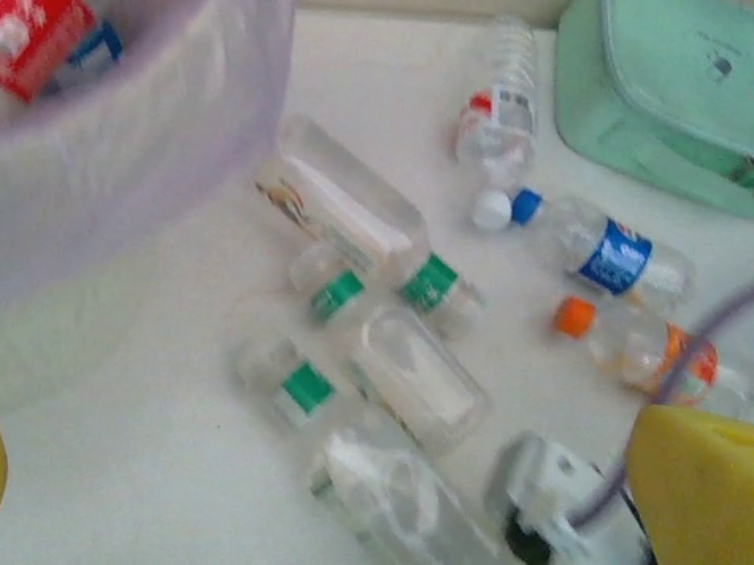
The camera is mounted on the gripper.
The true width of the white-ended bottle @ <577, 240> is 5.5 cm.
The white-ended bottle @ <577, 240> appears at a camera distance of 51.5 cm.
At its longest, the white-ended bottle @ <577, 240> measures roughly 15.7 cm.
